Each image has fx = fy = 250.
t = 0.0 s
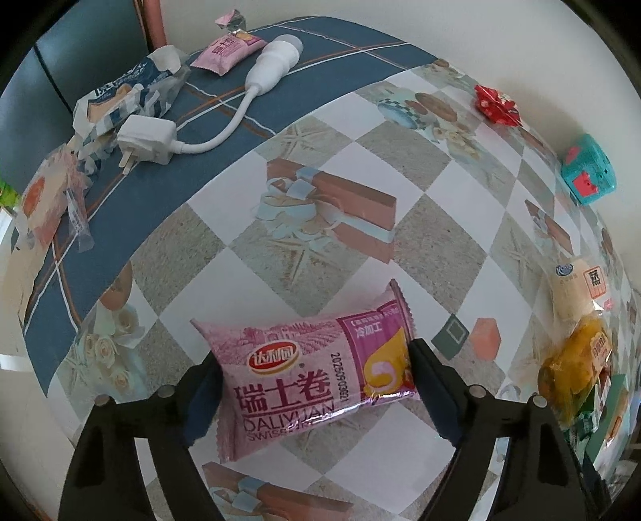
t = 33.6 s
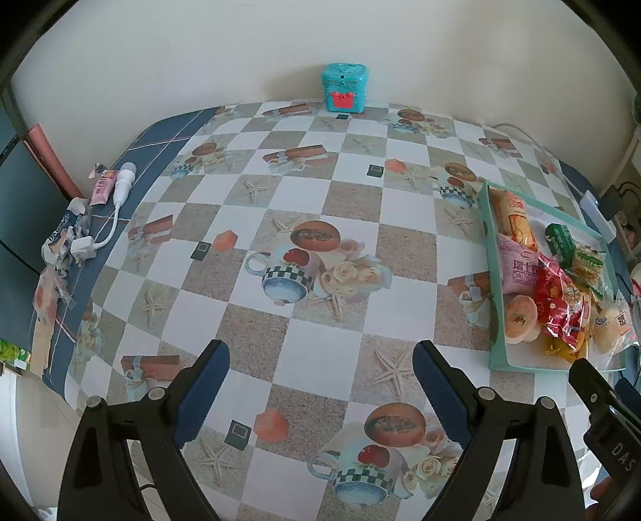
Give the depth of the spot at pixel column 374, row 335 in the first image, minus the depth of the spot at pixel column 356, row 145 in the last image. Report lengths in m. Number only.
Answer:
-0.237
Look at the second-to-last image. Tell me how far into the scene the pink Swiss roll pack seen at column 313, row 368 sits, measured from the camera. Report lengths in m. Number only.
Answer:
0.087
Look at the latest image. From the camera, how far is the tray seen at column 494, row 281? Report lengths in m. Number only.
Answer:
0.203
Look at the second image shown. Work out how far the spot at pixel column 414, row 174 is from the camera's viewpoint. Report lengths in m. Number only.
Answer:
0.296
